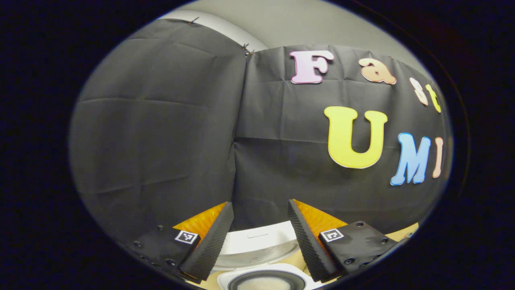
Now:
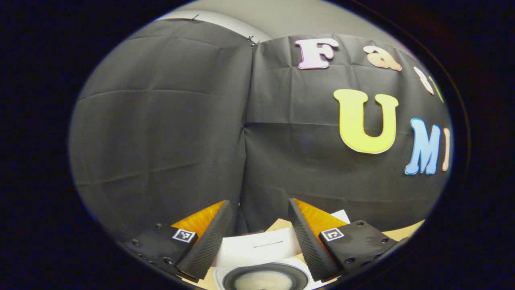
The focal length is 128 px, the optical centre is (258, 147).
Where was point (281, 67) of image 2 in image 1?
[274, 80]
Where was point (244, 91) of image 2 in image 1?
[236, 104]
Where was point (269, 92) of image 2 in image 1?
[259, 106]
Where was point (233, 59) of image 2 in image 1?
[227, 72]
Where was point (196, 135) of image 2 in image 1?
[191, 146]
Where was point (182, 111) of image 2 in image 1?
[178, 123]
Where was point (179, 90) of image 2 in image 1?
[176, 102]
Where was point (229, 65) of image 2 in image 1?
[223, 79]
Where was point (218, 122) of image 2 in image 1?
[210, 133]
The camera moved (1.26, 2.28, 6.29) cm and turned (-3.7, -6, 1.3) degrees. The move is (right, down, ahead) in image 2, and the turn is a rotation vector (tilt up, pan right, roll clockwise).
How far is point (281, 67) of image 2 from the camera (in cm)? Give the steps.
In image 1: (274, 80)
Lens distortion: too large to triangulate
Depth ≈ 63.7 cm
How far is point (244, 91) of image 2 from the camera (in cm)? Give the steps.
In image 1: (236, 104)
Lens distortion: too large to triangulate
Depth ≈ 72.9 cm
